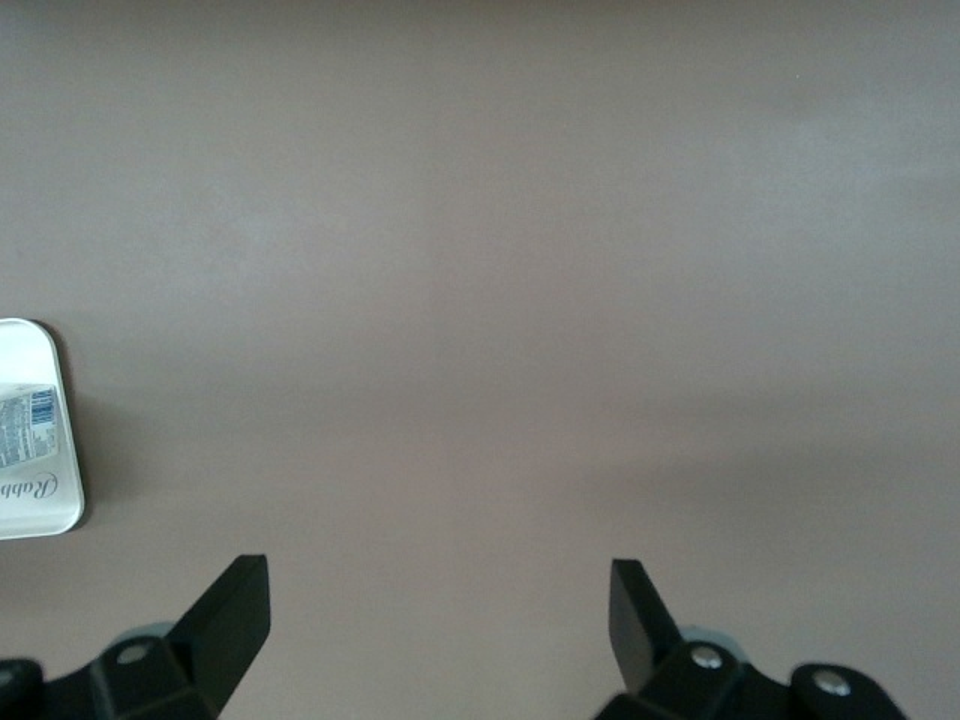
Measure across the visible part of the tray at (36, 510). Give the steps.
Real size: about 21.5 cm
Edge pixels: (42, 326), (42, 536)
Size in the image = 536 - 326 = 210 px
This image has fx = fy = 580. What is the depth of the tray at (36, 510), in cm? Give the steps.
Depth = focal length * real size / size in the image = 580 * 21.5 / 210 = 59.4 cm
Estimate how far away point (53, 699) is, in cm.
10.1
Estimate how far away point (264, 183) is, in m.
0.55
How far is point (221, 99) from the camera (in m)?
0.54
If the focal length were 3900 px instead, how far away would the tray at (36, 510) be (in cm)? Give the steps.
Depth = focal length * real size / size in the image = 3900 * 21.5 / 210 = 399.3 cm
